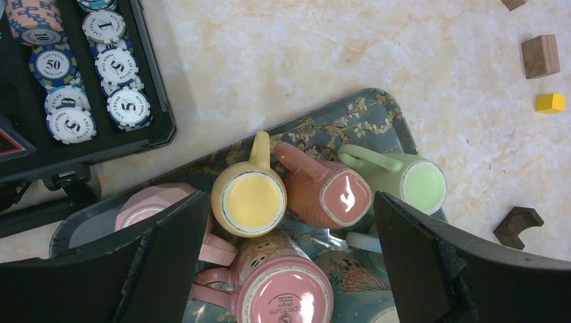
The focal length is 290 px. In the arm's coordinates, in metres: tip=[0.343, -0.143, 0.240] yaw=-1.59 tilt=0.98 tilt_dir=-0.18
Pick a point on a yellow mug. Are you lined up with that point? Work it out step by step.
Yellow mug: at (248, 198)
Where the gripper would land if lowered straight down: (261, 195)
Error right in the picture ≈ -0.011 m
Error up in the picture ≈ -0.002 m
Picture right, in the arm's axes = (cos(yaw), sin(yaw)) = (cos(-1.59), sin(-1.59)) = (-0.019, -1.000)
Picture up, in the arm's axes = (-sin(yaw), cos(yaw)) = (1.000, -0.019)
Move = error right × picture right + error up × picture up = -0.011 × (-0.019, -1.000) + (-0.002) × (1.000, -0.019) = (-0.002, 0.011) m
Goal = tip + move = (0.343, -0.143) + (-0.002, 0.011) = (0.341, -0.132) m
Distance to move = √((-0.002)² + 0.011²) = 0.011 m
Lined up (within 0.02 m)? 0.011 < 0.02, so yes
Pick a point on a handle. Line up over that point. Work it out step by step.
Handle: at (296, 161)
Where the gripper would land if lowered straight down: (261, 195)
Error right in the picture ≈ 0.039 m
Error up in the picture ≈ 0.034 m
Picture right, in the arm's axes = (cos(yaw), sin(yaw)) = (cos(-1.59), sin(-1.59)) = (-0.019, -1.000)
Picture up, in the arm's axes = (-sin(yaw), cos(yaw)) = (1.000, -0.019)
Move = error right × picture right + error up × picture up = 0.039 × (-0.019, -1.000) + 0.034 × (1.000, -0.019) = (0.033, -0.040) m
Goal = tip + move = (0.343, -0.143) + (0.033, -0.040) = (0.376, -0.183) m
Distance to move = √(0.033² + (-0.040)²) = 0.052 m
Lined up to begin with (within 0.02 m)? 0.052 ≥ 0.02, so no
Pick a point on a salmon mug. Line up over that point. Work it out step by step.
Salmon mug: at (280, 293)
Where the gripper would land if lowered straight down: (261, 195)
Error right in the picture ≈ 0.016 m
Error up in the picture ≈ -0.083 m
Picture right, in the arm's axes = (cos(yaw), sin(yaw)) = (cos(-1.59), sin(-1.59)) = (-0.019, -1.000)
Picture up, in the arm's axes = (-sin(yaw), cos(yaw)) = (1.000, -0.019)
Move = error right × picture right + error up × picture up = 0.016 × (-0.019, -1.000) + (-0.083) × (1.000, -0.019) = (-0.083, -0.014) m
Goal = tip + move = (0.343, -0.143) + (-0.083, -0.014) = (0.260, -0.157) m
Distance to move = √((-0.083)² + (-0.014)²) = 0.084 m
Lined up to begin with (within 0.02 m)? 0.084 ≥ 0.02, so no
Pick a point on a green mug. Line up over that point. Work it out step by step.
Green mug: at (399, 174)
Where the gripper would land if lowered straight down: (261, 195)
Error right in the picture ≈ 0.142 m
Error up in the picture ≈ 0.020 m
Picture right, in the arm's axes = (cos(yaw), sin(yaw)) = (cos(-1.59), sin(-1.59)) = (-0.019, -1.000)
Picture up, in the arm's axes = (-sin(yaw), cos(yaw)) = (1.000, -0.019)
Move = error right × picture right + error up × picture up = 0.142 × (-0.019, -1.000) + 0.020 × (1.000, -0.019) = (0.017, -0.142) m
Goal = tip + move = (0.343, -0.143) + (0.017, -0.142) = (0.360, -0.285) m
Distance to move = √(0.017² + (-0.142)²) = 0.143 m
Lined up to begin with (within 0.02 m)? 0.143 ≥ 0.02, so no
